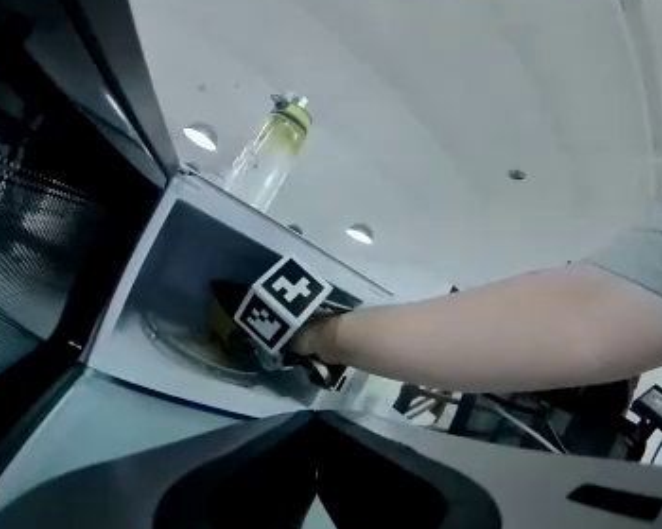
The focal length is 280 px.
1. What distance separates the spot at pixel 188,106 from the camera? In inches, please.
172.4 in.
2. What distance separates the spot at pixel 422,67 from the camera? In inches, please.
103.5 in.
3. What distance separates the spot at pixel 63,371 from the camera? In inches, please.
7.1 in.
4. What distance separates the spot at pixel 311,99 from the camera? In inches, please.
142.0 in.
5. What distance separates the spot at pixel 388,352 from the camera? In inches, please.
10.1 in.
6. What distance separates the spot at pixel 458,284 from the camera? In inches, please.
201.5 in.
